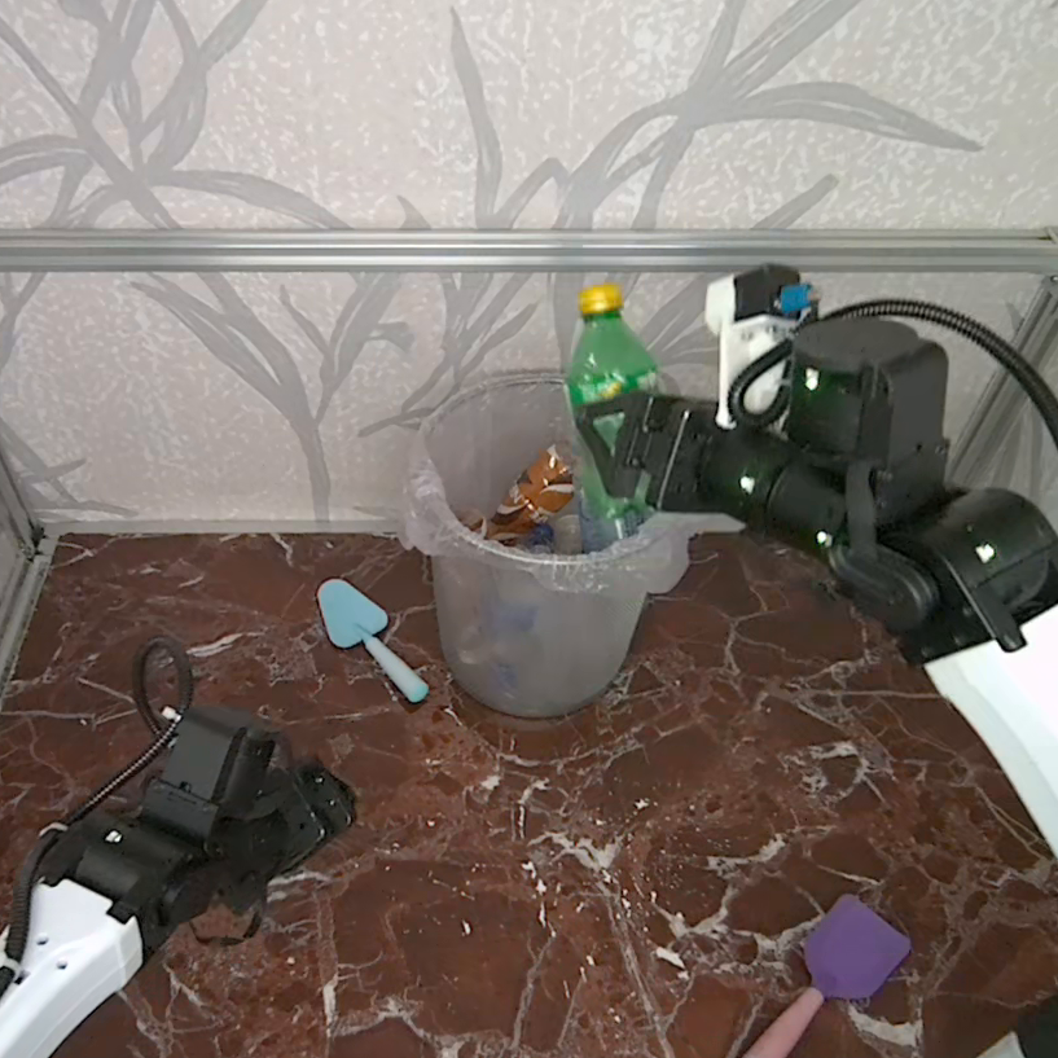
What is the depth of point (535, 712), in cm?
105.4
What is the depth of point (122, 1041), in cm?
84.1
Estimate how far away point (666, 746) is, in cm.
103.8
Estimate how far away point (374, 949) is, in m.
0.89
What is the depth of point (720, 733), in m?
1.05
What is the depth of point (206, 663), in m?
1.11
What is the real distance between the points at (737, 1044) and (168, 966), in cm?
51.6
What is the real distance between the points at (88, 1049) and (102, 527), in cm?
67.0
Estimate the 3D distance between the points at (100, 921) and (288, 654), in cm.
61.0
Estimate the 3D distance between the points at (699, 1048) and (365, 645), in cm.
54.3
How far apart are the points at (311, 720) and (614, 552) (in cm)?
41.2
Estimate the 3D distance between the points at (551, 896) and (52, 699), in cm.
59.4
